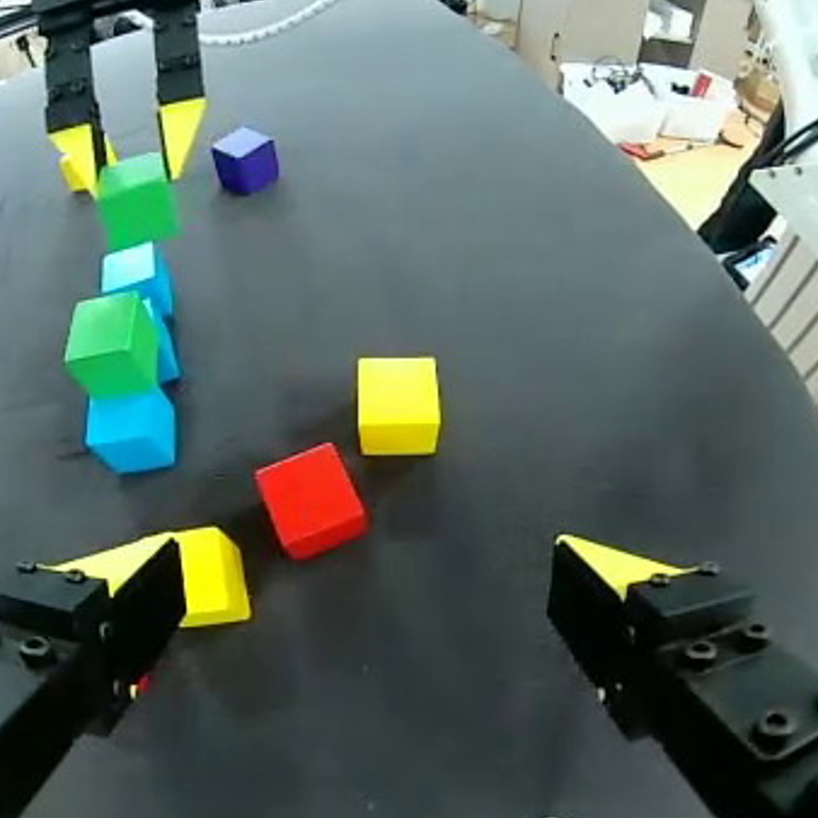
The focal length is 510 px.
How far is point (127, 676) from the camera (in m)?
0.068
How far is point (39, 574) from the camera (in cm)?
6.7
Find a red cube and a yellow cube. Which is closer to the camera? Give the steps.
Red cube: at (318, 514), depth ≈ 16.8 cm
Yellow cube: at (398, 388), depth ≈ 19.4 cm
Comparison: 16.8 < 19.4
Closer: red cube
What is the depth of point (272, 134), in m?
0.361
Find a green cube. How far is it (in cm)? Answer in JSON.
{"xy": [112, 340], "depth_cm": 17.6}
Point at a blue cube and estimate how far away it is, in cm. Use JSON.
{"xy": [129, 431], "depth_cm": 18.6}
